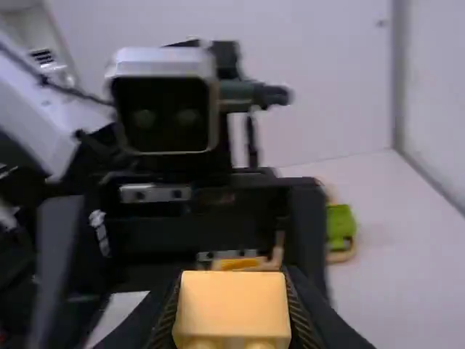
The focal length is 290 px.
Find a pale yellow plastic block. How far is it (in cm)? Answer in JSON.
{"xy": [228, 309], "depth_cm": 8.0}
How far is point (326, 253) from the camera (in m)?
0.124
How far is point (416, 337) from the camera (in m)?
0.328
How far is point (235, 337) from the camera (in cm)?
7.7
